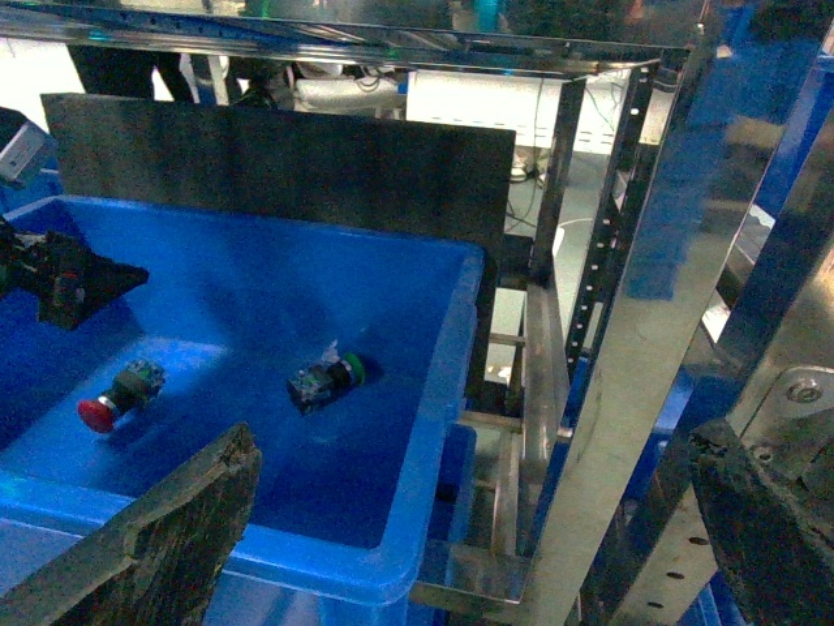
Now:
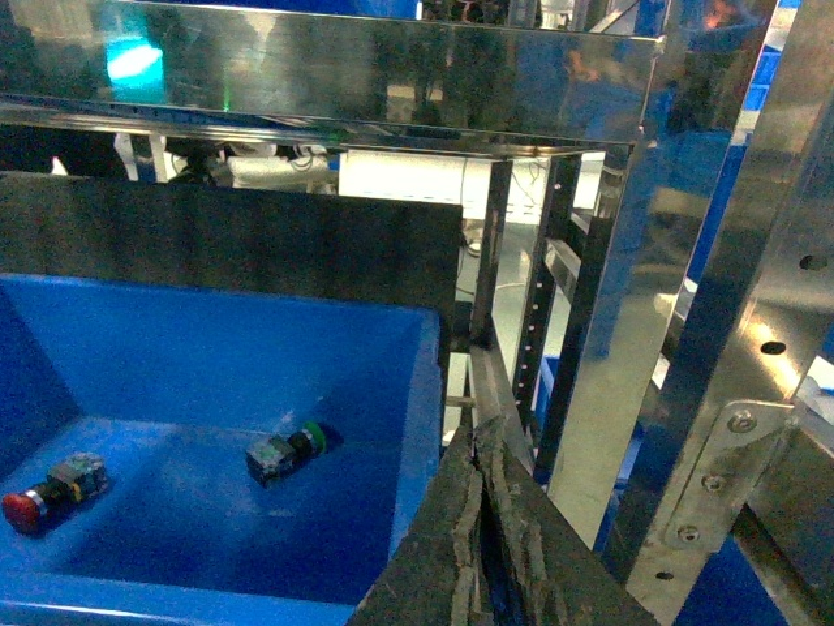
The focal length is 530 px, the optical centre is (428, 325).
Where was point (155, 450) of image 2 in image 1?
[206, 370]
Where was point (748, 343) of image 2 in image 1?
[826, 298]
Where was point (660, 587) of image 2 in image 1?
[692, 551]
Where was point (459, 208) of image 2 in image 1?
[510, 133]
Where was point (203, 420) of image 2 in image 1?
[252, 345]
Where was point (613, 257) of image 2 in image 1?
[658, 188]
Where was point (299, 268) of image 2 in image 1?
[341, 196]
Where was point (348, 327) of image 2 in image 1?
[390, 260]
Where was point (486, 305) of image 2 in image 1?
[548, 241]
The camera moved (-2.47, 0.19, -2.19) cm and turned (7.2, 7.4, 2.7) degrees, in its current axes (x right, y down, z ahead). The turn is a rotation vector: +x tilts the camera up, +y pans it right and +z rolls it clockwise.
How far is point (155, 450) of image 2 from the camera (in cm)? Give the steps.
In image 1: (206, 370)
Lens distortion: small
Corrected for the turn = (206, 370) rotated by (-7.2, -7.4, -2.7) degrees = (119, 457)
Shift in x = 119 - 155 = -36 px
Pixels from centre = 119 - 428 = -309 px
Depth = (focal length × move right - pixels from centre × move ahead) / shift = (530 × (-2.47) - (-309) × (-2.19)) / (-36) = (-1309.1 - 676.71) / (-36) = -1985.81 / (-36) = 55.2 cm
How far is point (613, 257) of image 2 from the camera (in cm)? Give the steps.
In image 1: (658, 188)
Lens distortion: small
Corrected for the turn = (658, 188) rotated by (-7.2, -7.4, -2.7) degrees = (571, 253)
Shift in x = 571 - 613 = -42 px
Pixels from centre = 571 - 428 = 143 px
Depth = (focal length × move right - pixels from centre × move ahead) / shift = (530 × (-2.47) - 143 × (-2.19)) / (-42) = (-1309.1 - (-313.17)) / (-42) = -995.93 / (-42) = 23.7 cm
